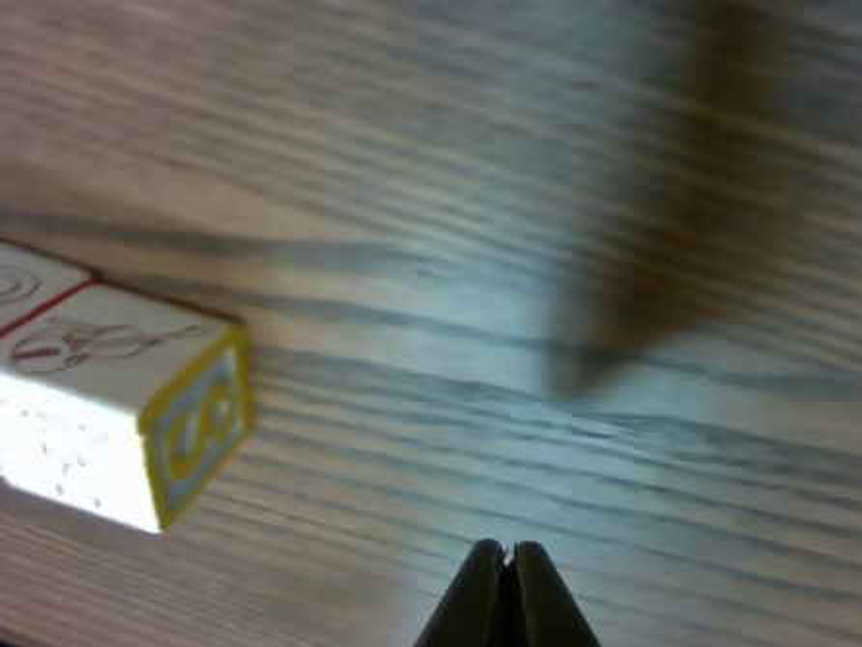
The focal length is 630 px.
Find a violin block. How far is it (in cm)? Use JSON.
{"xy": [113, 379], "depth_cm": 10.0}
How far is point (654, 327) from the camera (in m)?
0.098
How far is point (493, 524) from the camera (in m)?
0.131
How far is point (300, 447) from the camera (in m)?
0.133
